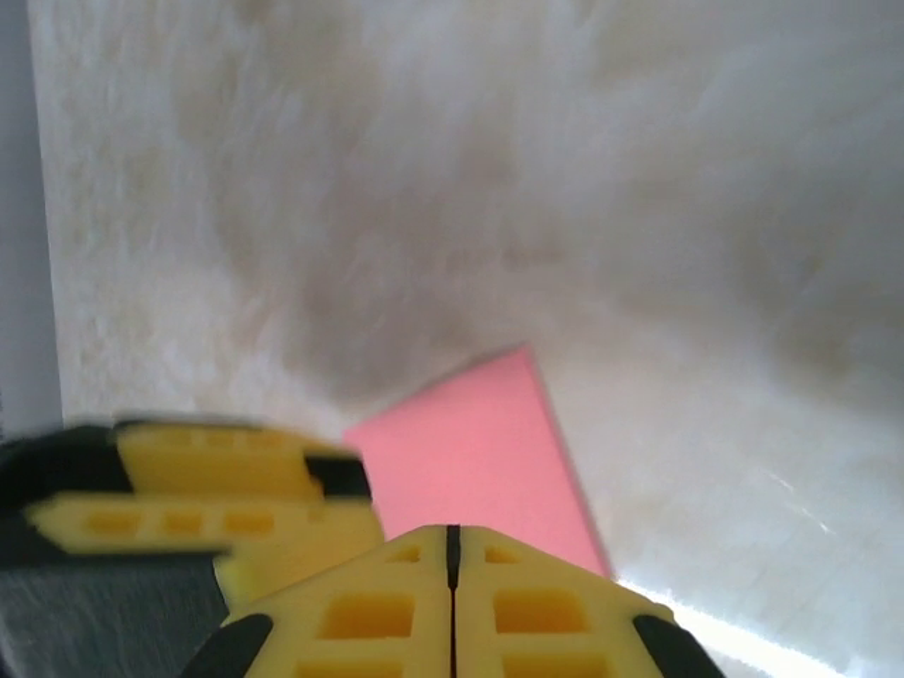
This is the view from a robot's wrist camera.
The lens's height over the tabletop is 5 inches.
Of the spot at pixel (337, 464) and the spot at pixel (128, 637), the spot at pixel (337, 464) is lower.
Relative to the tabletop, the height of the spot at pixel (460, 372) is 0 inches.
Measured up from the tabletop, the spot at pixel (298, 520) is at 3 inches.
